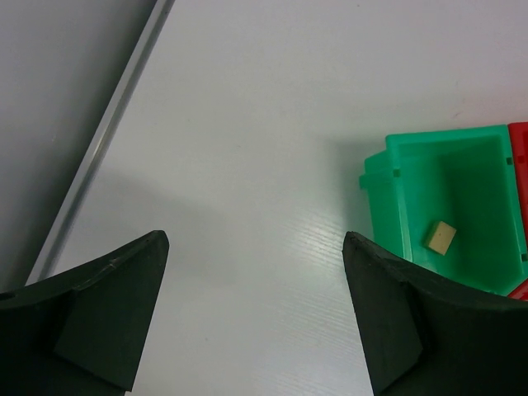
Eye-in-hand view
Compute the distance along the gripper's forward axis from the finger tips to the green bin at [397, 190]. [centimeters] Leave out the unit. 9.7
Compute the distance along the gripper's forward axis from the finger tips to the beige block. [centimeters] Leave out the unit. 10.2
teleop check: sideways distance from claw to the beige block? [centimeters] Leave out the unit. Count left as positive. -19.0
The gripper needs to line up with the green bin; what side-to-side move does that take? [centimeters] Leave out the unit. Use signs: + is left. -11.6
